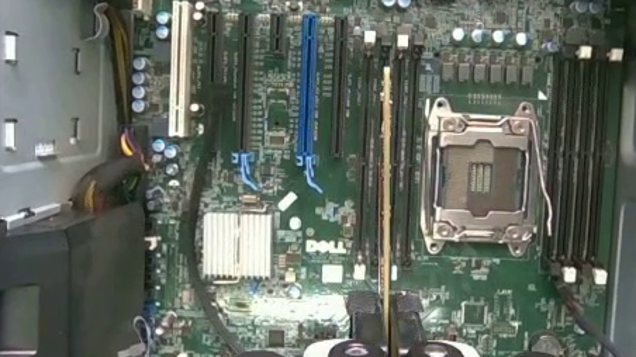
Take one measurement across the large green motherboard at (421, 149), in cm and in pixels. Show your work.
Real size ≈ 30.1 cm
Edges: (154, 151), (614, 149)
Size in the image = sqrt((614 - 154)^2 + (151 - 149)^2) = 460 px
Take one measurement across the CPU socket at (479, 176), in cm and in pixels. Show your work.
Real size ≈ 8.3 cm
Edges: (477, 242), (481, 116)
Size in the image = sqrt((481 - 477)^2 + (242 - 116)^2) = 126 px
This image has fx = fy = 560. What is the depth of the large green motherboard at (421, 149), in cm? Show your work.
Depth = focal length * real size / size in the image = 560 * 30.1 / 460 = 36.6 cm
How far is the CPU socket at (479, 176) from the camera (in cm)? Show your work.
Depth = focal length * real size / size in the image = 560 * 8.3 / 126 = 36.9 cm
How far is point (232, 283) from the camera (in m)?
0.366
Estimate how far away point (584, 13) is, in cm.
36.1
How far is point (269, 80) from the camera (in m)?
0.362
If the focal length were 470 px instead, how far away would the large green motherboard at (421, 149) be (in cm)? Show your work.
Depth = focal length * real size / size in the image = 470 * 30.1 / 460 = 30.8 cm
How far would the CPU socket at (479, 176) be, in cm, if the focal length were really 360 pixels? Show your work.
Depth = focal length * real size / size in the image = 360 * 8.3 / 126 = 23.7 cm
